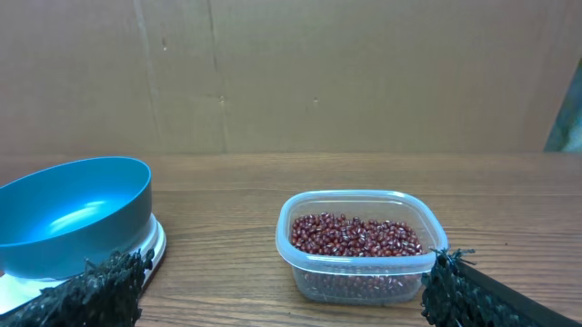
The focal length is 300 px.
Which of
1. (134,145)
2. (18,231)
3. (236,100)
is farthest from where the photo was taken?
(134,145)

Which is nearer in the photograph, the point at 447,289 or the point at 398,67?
the point at 447,289

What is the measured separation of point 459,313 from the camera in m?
0.082

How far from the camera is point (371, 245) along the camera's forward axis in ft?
0.982

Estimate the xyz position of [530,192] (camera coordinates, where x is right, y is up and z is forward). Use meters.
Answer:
(0.377, -0.047, 0.456)

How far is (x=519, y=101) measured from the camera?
0.555 meters

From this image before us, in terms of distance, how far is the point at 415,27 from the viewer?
1.693 ft

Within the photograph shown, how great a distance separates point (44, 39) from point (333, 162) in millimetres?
615

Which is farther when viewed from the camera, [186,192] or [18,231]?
[186,192]

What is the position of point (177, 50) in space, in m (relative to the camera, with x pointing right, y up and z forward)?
(-0.212, 0.214, 0.563)

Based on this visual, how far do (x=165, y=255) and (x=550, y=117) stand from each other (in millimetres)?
716

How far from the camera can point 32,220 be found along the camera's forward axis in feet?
1.116

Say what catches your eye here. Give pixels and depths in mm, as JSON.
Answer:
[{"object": "scale", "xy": [155, 247], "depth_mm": 344}, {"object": "beans", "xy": [355, 235], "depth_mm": 312}, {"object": "cardboard wall", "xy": [291, 73], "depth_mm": 567}, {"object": "tub", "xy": [364, 276], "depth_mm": 257}, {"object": "bowl", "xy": [74, 218], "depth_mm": 365}]

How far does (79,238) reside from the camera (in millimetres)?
256

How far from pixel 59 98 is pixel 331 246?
65.8cm

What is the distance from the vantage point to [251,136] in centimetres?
62.9

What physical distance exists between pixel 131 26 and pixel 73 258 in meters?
0.458

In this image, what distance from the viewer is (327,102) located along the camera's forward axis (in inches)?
23.05
